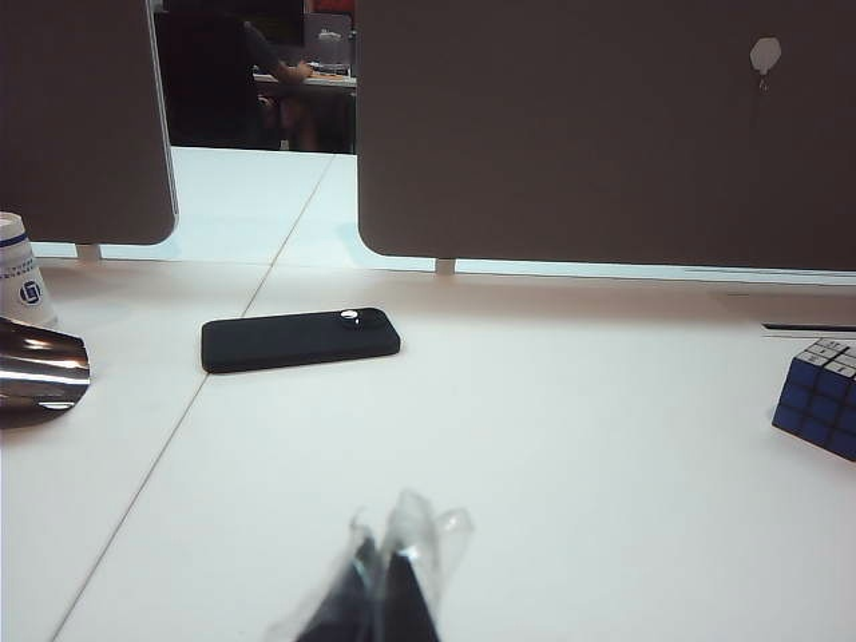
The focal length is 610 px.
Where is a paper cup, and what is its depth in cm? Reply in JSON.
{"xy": [20, 274], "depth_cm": 49.4}
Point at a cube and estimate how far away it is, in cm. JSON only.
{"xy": [823, 399], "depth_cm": 42.3}
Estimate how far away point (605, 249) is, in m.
0.702
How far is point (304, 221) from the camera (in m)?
0.875
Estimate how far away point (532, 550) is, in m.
0.330
